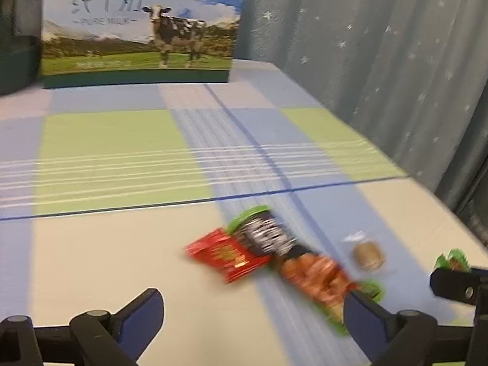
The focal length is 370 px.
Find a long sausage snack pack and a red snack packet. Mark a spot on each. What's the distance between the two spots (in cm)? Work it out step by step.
Long sausage snack pack: at (304, 271), depth ≈ 23.6 cm
Red snack packet: at (227, 254), depth ≈ 24.1 cm
Gap across the image ≈ 5.1 cm
Depth gap = 24.1 − 23.6 = 0.5 cm
Straight-line distance = √(gap across the image² + depth gap²) = √(5.1² + 0.5²) = 5.1 cm
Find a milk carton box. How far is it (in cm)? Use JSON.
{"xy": [145, 25], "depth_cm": 43.2}
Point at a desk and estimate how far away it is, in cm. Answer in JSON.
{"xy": [108, 269], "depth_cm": 22.7}
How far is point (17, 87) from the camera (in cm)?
39.9
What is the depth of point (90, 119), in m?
0.375
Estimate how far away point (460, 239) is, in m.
0.332
